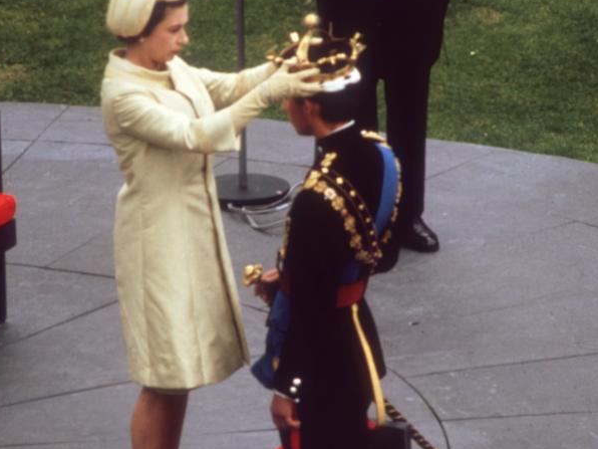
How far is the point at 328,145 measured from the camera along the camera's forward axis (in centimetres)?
989

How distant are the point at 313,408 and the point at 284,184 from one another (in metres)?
8.00

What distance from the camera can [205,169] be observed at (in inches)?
412

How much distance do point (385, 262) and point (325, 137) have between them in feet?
15.8

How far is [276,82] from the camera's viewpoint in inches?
382

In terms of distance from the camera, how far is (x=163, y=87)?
10.3 m

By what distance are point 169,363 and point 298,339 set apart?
615mm

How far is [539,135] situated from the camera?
69.7 ft

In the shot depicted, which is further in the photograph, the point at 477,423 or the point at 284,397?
the point at 477,423

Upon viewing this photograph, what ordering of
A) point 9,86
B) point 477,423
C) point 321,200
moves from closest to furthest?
1. point 321,200
2. point 477,423
3. point 9,86

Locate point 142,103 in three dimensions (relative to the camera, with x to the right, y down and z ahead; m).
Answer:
(-0.48, -0.37, 10.01)

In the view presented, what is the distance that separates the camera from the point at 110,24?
10.1m

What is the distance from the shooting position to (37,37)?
25.8 m

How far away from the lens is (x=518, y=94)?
23128mm

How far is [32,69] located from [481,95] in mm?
3419

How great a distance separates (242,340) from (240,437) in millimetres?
1788

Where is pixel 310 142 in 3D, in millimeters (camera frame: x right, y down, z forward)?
(69, -493, 19645)

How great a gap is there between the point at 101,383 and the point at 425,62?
3418mm

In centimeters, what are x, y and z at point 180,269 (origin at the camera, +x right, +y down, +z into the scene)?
(-37, 14, 1032)

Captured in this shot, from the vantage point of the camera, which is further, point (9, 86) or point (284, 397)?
point (9, 86)

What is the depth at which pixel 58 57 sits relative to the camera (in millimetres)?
24775

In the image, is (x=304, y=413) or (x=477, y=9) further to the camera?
(x=477, y=9)

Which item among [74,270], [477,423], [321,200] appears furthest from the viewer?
[74,270]
